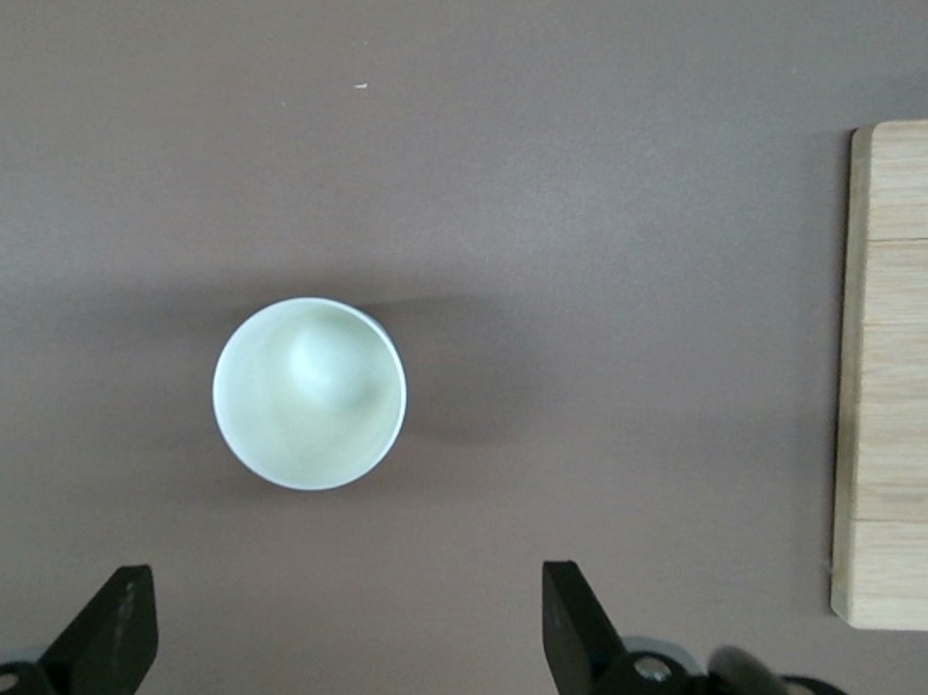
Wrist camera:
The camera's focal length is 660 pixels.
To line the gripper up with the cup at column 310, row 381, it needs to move 2.9 cm left.
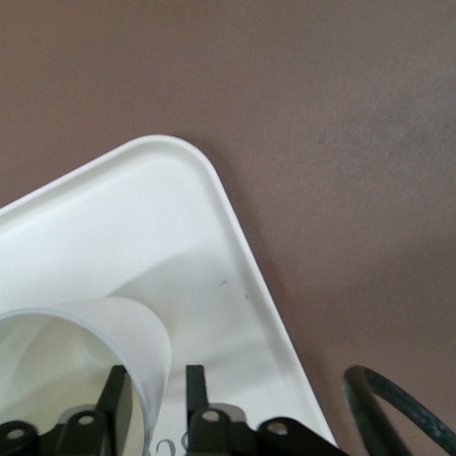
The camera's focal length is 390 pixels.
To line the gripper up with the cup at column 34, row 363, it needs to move 5.7 cm left.
